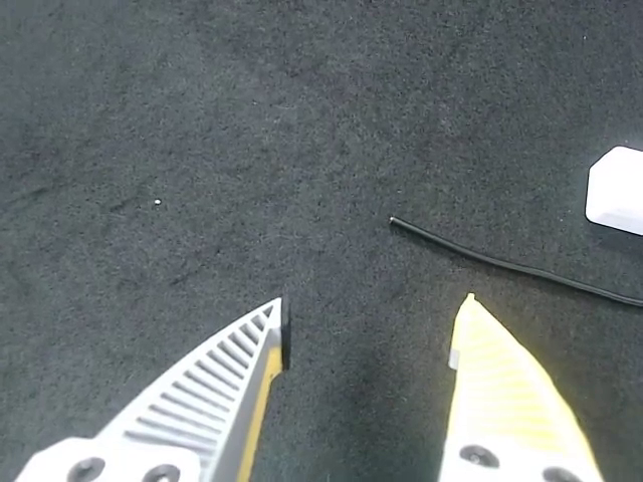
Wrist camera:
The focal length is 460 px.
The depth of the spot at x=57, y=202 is 7.3 inches.
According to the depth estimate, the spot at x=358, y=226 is 7.5 inches from the camera.
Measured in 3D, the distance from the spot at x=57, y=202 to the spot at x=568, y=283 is 8.3 inches.
